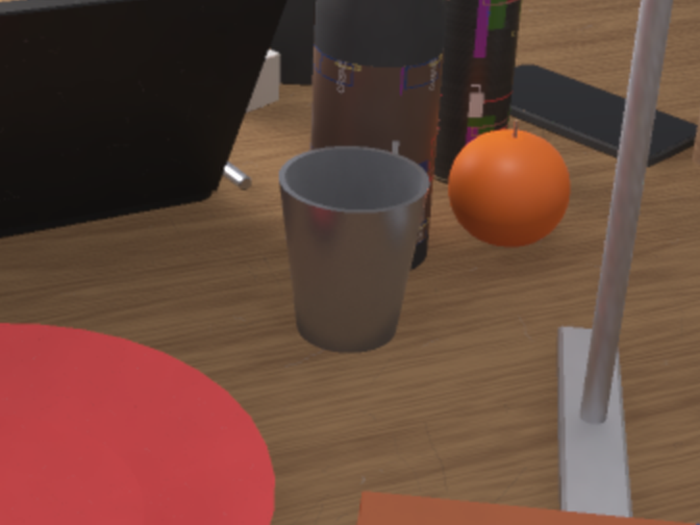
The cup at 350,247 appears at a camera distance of 27.3 in.
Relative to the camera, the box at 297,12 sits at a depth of 39.7 in.
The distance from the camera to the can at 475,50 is 33.7 in.
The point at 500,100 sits 34.6 in from the camera.
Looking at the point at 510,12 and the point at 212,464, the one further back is the point at 510,12.
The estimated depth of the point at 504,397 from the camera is 27.7 in.
